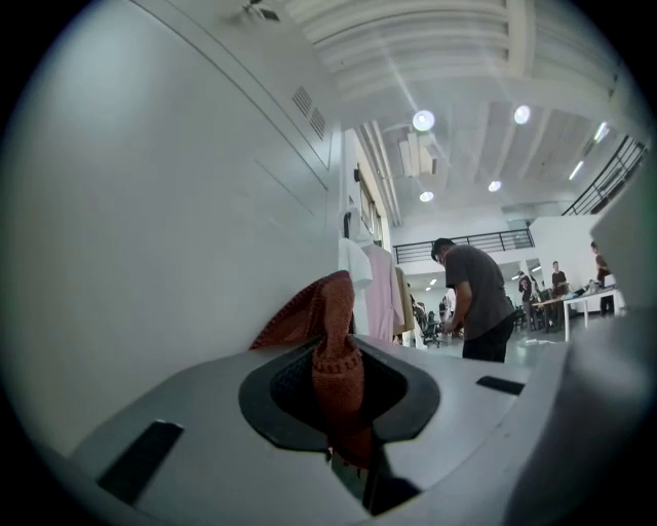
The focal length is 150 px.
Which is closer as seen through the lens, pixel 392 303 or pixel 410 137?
pixel 392 303

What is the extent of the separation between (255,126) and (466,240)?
671.4 cm

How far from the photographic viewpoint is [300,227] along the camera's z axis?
114mm

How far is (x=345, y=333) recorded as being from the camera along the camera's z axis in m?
0.086

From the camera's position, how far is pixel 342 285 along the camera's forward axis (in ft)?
0.321

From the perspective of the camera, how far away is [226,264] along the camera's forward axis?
0.062 meters

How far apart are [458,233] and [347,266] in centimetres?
621.3

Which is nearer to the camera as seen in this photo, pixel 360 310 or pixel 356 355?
pixel 356 355

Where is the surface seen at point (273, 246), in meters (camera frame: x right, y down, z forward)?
(-0.035, -0.009, 0.090)

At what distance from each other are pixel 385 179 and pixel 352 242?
4.647 metres

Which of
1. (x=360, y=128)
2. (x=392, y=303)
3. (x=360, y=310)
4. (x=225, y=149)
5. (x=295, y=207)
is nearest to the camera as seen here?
(x=225, y=149)

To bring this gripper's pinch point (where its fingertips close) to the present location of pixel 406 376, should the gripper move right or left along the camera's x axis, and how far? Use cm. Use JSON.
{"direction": "right", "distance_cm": 2.4}

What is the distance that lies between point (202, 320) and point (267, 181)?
0.085 m

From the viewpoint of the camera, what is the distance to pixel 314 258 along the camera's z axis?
12.7cm

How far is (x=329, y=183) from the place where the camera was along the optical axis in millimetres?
173

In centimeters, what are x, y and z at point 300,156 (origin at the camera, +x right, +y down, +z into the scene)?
(-2.8, -9.5, 12.3)

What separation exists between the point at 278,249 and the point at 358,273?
0.565m

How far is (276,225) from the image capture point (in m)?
0.093

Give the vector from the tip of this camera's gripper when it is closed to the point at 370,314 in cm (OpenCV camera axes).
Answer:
(20.4, 23.9, 70.1)

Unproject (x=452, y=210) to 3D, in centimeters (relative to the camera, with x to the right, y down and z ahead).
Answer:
(455.9, -194.2, 483.5)

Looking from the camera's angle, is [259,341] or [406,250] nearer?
[259,341]

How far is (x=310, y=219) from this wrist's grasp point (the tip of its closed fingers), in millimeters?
95

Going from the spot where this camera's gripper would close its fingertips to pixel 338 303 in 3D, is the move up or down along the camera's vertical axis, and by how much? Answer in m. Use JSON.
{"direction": "up", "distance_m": 0.028}

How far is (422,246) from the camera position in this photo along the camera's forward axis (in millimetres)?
5344

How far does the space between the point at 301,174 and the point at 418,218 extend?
6658 millimetres

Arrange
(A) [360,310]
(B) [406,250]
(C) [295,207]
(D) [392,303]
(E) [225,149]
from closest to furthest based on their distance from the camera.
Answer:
(E) [225,149] → (C) [295,207] → (A) [360,310] → (D) [392,303] → (B) [406,250]

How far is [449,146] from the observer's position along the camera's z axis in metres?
3.065
